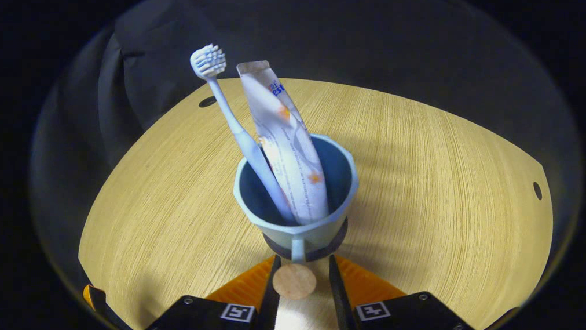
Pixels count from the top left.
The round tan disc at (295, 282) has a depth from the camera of 3 inches.
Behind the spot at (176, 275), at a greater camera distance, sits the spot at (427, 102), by 5 inches.
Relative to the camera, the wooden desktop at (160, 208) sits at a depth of 9 inches.
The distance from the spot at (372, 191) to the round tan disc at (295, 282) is 6 inches.
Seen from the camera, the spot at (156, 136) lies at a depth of 14 inches.
